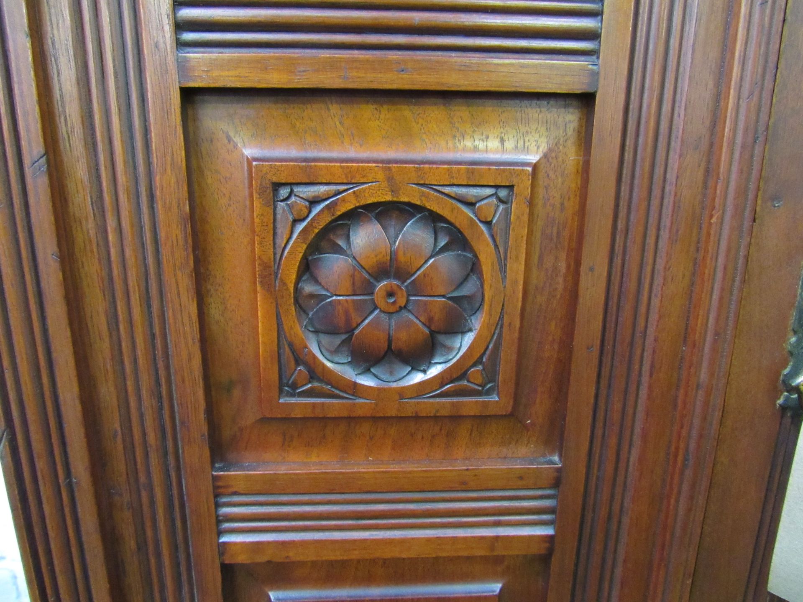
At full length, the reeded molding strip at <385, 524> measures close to 6 in.
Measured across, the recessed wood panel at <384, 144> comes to 6 in.
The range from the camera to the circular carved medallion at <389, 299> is 9 in.
